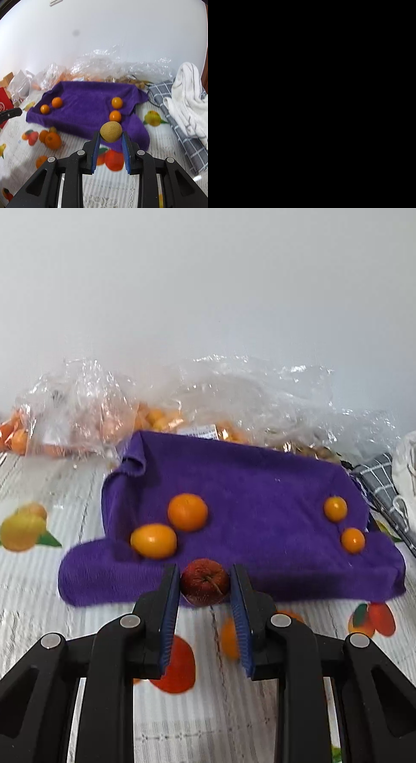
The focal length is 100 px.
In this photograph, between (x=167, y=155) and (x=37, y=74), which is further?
(x=37, y=74)

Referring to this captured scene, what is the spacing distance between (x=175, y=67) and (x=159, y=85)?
187 mm

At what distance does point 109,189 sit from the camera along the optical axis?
131 mm

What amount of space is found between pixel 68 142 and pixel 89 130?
0.07 meters

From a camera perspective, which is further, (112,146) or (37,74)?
(37,74)

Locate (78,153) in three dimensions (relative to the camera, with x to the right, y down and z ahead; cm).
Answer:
(-2.2, 4.1, 7.3)

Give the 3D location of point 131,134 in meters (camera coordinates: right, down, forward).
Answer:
(0.055, 0.060, 0.183)

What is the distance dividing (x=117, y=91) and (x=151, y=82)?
0.16 meters

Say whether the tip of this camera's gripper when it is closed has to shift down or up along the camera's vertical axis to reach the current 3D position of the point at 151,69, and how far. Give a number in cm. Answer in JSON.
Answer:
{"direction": "up", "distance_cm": 16.3}

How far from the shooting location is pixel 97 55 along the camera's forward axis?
387 mm

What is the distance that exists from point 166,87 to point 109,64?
0.24 meters

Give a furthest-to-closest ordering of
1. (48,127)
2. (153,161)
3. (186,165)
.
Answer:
(48,127)
(186,165)
(153,161)

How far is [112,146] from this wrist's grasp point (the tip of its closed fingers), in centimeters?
8.4

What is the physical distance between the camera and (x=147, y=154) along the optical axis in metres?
0.07

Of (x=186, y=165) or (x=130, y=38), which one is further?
(x=130, y=38)

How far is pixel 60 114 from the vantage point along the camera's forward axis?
0.29 metres

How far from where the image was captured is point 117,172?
158 millimetres

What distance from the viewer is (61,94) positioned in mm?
388

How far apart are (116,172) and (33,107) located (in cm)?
32.3

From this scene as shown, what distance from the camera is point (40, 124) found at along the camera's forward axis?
26.7 centimetres

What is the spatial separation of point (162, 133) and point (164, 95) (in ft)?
0.43

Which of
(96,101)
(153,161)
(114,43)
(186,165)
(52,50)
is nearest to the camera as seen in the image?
(153,161)

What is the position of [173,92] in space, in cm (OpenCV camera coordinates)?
(22.8, -4.0, 26.3)

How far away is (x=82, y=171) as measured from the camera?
0.199 ft

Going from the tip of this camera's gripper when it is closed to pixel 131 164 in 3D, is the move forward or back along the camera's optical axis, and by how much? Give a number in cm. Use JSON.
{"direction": "back", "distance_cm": 6.5}

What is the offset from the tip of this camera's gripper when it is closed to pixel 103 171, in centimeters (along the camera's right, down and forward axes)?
(-1.3, 9.0, 3.6)

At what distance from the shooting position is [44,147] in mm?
208
